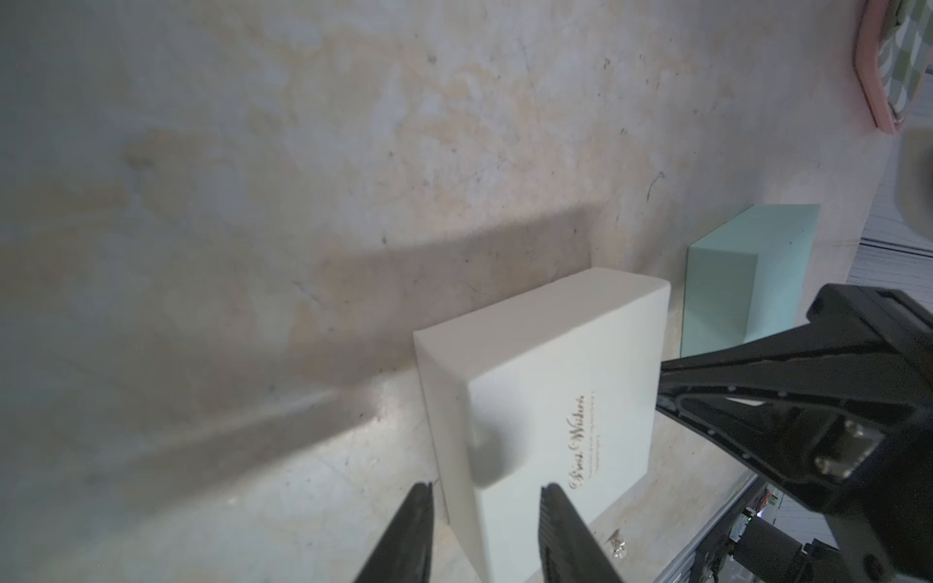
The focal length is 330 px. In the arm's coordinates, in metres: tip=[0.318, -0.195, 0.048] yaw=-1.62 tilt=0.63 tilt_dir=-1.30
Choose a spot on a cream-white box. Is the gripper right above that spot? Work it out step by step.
Cream-white box: at (539, 371)
Spot straight below the gripper: (475, 490)
Error right in the picture ≈ 0.022 m
Error up in the picture ≈ 0.031 m
Picture right, in the arm's axes = (cos(yaw), sin(yaw)) = (cos(-1.62), sin(-1.62)) = (-0.049, -0.999)
Picture up, in the arm's axes = (-sin(yaw), cos(yaw)) = (0.999, -0.049)
Move = error right · picture right + error up · picture up = 0.022 · (-0.049, -0.999) + 0.031 · (0.999, -0.049) = (0.030, -0.023) m
Target = tip + move = (0.318, -0.195) + (0.030, -0.023) = (0.348, -0.218) m
Distance to move = √(0.030² + (-0.023)²) = 0.038 m
Lined up (within 0.02 m)? 0.038 ≥ 0.02, so no
